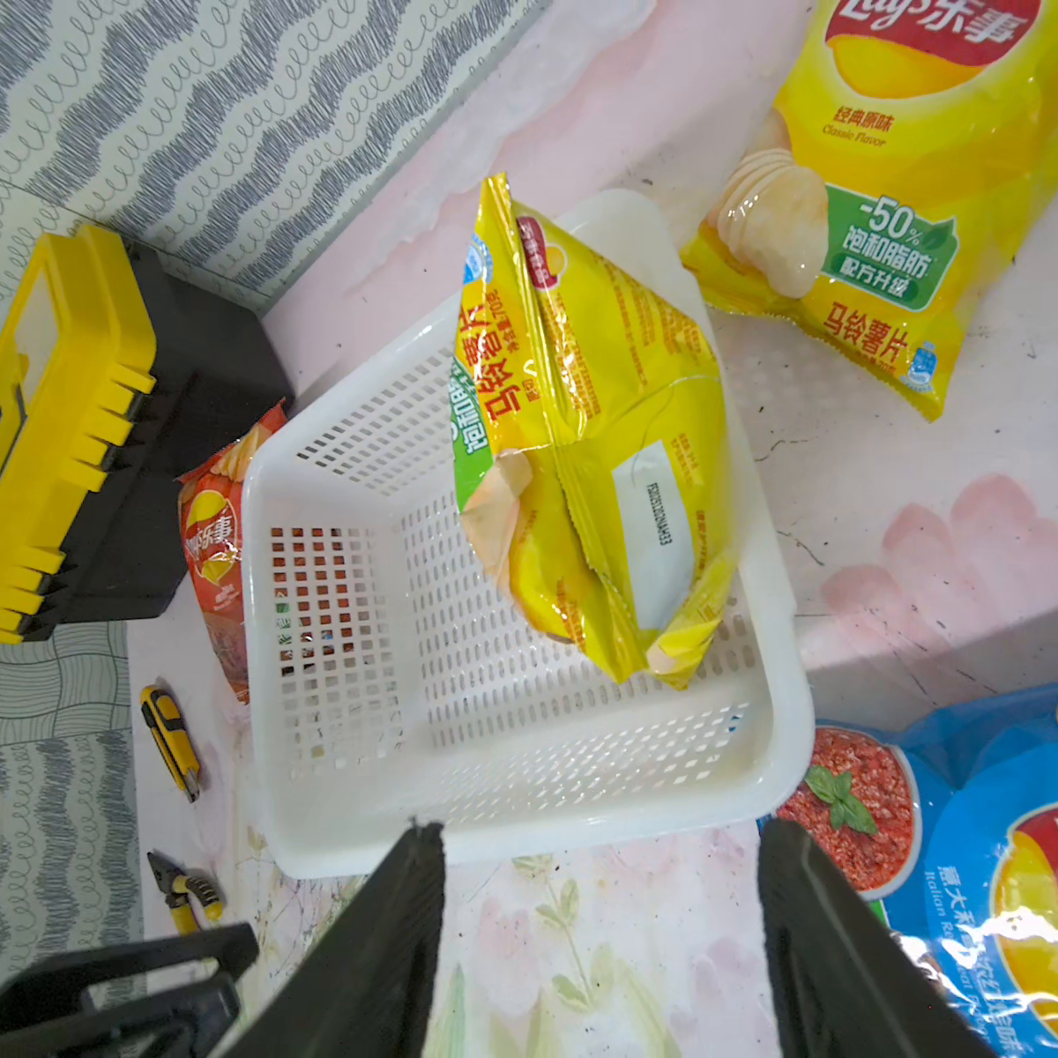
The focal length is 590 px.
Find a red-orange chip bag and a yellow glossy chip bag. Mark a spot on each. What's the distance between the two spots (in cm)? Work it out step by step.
Red-orange chip bag: pixel (212, 531), depth: about 48.3 cm
Yellow glossy chip bag: pixel (941, 112), depth: about 24.3 cm
Gap in the image plane: about 48.4 cm
Depth gap = 48.3 - 24.3 = 24.0 cm
Total distance = sqrt(gap in the image plane^2 + depth gap^2) = sqrt(48.4^2 + 24.0^2) = 54.0 cm
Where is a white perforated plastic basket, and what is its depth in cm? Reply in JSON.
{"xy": [423, 711], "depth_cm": 44.6}
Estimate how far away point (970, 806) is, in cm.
21.1
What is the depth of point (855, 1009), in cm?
6.4
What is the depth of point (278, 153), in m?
0.54
